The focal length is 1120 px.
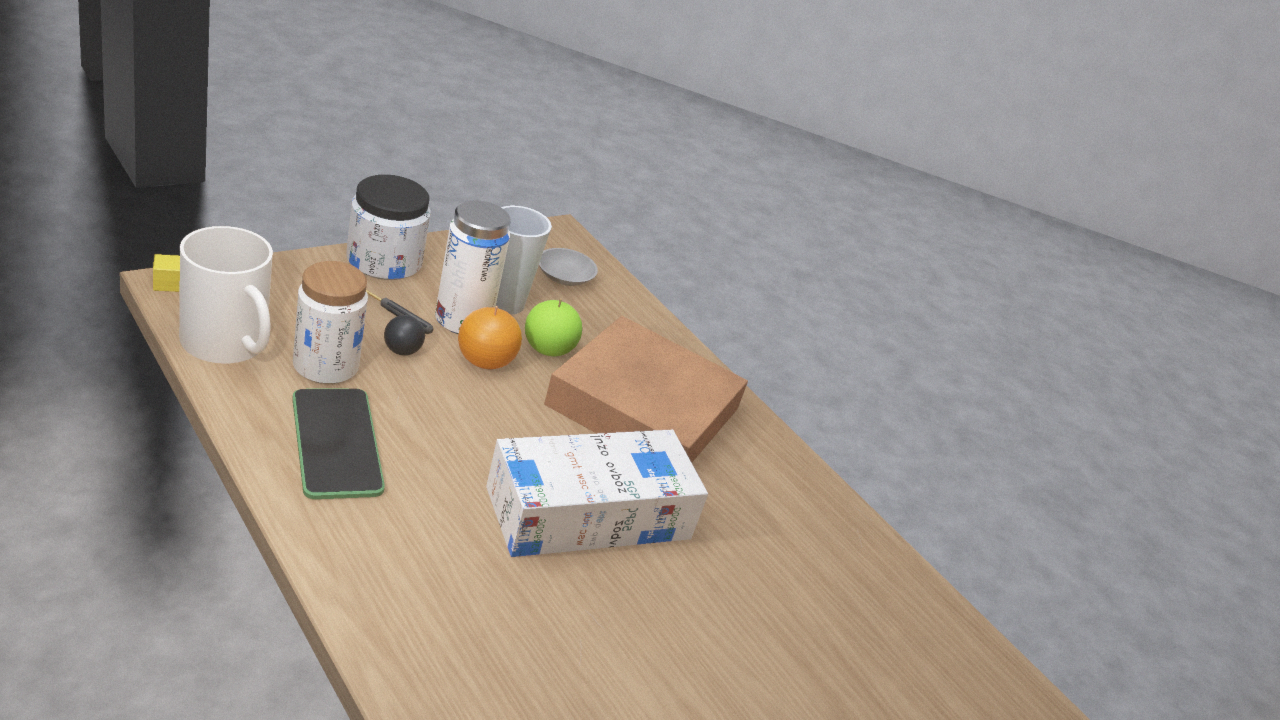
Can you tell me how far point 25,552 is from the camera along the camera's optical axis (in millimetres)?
1712

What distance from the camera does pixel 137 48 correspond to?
2378 mm

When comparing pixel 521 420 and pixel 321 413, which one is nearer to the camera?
pixel 321 413

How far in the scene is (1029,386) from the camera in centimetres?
284.2

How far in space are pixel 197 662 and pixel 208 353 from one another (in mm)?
725

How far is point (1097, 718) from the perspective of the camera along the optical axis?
6.509 feet

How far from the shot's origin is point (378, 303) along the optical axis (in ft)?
4.131

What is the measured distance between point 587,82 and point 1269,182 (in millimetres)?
2188

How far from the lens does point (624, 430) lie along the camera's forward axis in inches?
45.28

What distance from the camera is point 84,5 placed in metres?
2.813

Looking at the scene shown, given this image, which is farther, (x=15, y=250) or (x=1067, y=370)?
(x=1067, y=370)

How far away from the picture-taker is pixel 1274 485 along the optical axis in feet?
9.026

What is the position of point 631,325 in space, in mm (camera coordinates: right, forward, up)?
(-10, 1271, 39)

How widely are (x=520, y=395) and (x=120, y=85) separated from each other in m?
1.796

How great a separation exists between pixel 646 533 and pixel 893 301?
2112 millimetres

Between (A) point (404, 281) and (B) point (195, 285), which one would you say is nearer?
(B) point (195, 285)

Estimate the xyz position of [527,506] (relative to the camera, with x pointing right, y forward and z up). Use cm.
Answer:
(-9.7, 97.1, -12.7)
